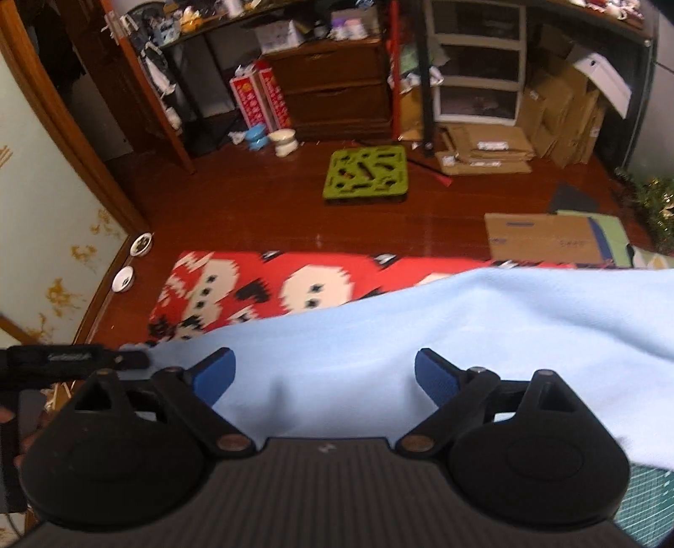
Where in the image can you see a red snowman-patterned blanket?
(270, 287)

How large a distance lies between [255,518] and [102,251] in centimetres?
144.3

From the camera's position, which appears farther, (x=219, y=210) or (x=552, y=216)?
(x=219, y=210)

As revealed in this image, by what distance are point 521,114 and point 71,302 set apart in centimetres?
212.8

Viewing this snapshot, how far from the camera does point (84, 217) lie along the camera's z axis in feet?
3.200

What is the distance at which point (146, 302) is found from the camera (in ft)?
3.615

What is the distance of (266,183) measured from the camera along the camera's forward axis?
1.327 metres

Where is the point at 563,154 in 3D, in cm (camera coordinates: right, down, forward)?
(96.7, -58.1, 100.0)

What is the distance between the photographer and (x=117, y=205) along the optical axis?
1.078 m

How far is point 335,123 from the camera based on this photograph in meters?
1.295

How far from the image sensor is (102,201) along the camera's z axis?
3.383 ft

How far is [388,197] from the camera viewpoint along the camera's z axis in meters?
1.129

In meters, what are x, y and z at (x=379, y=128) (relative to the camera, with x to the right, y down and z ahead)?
(0.208, -0.723, 1.272)

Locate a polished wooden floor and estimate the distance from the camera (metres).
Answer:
[253, 202], 1.272 metres

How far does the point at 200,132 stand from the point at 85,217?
874 millimetres

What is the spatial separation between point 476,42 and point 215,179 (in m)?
1.358

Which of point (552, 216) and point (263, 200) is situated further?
point (263, 200)

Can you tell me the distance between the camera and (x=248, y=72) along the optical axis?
4.091 feet
